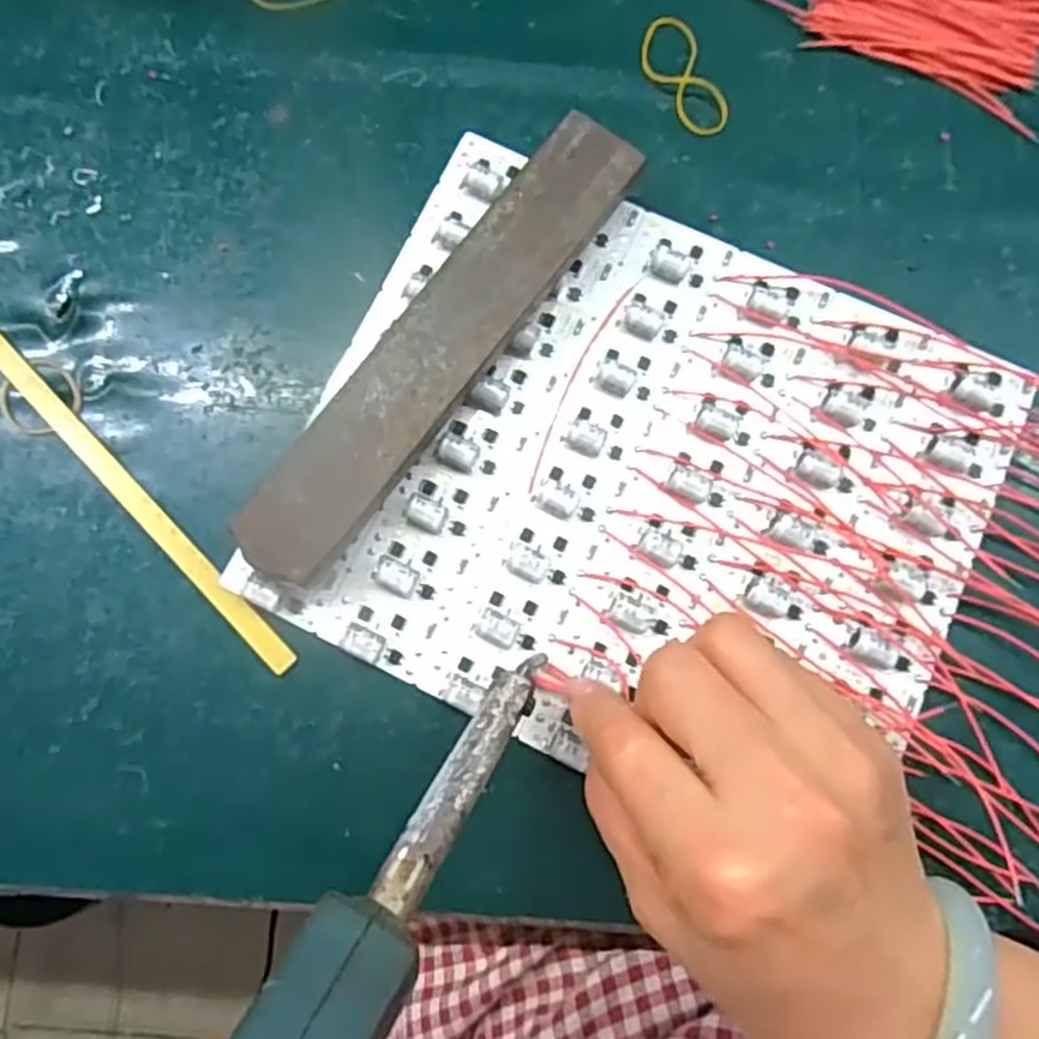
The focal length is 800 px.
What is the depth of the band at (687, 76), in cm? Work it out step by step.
Opposite edges: (655, 18), (713, 137)
Physical size ≈ 5.4 cm
Size in pixels = √((713 - 655)² + (137 - 18)²) = 132 px
Distance from the camera = focal length · physical size / size in pixels = 800 · 5.4 / 132 = 32.7 cm
